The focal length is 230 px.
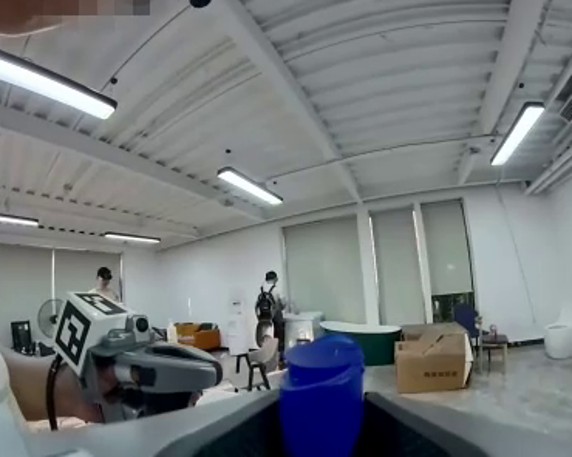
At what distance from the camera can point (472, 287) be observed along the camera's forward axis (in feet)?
9.873

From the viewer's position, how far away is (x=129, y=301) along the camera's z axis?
5.173 m

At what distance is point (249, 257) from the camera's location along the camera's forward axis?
4.966 meters

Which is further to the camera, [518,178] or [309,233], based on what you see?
[309,233]

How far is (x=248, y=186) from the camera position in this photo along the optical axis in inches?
115.07

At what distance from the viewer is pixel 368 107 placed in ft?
7.023

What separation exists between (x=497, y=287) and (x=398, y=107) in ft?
10.326

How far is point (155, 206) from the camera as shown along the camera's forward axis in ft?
13.486

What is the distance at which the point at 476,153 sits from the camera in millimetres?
2047

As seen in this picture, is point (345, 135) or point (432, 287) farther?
point (432, 287)

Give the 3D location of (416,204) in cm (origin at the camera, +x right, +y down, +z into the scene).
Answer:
(223.8, -48.8, 369.9)

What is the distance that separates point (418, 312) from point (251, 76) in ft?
13.018

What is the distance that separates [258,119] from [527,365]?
4.332 meters

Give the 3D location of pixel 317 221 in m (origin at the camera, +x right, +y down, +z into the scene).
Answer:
(0.611, -0.146, 4.557)

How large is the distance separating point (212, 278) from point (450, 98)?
211.60 inches

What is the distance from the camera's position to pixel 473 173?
10.053ft

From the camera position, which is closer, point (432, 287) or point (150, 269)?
point (432, 287)

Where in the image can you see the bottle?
[320,416]
